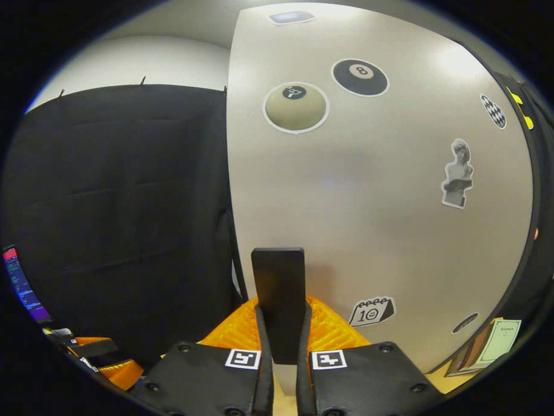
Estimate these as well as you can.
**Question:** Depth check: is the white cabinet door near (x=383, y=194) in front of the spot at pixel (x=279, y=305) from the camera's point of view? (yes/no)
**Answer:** No.

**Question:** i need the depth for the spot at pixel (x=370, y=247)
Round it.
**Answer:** ~13 cm.

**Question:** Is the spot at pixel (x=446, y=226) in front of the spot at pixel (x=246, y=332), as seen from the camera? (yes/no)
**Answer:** No.

